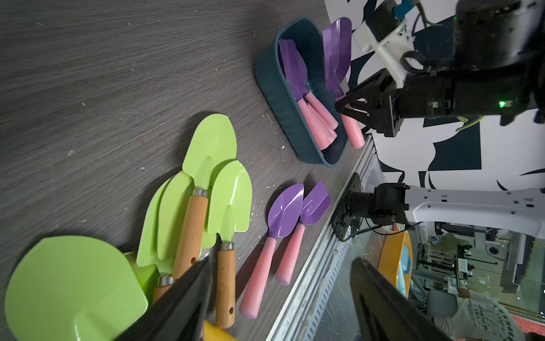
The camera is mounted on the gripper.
in-plane offset from the gripper axis to the dark teal storage box at (299, 31) = right: 1.6 inches and up: 5.2 inches
left or right from the gripper to the purple shovel at (284, 211) = right
end effector to the dark teal storage box at (299, 31) axial = 13.6 inches
end effector lateral offset to the brown handle at (188, 252) = left: 3.5 inches
approach-axis distance from fingertips to the purple shovel at (284, 211) = 8.1 inches
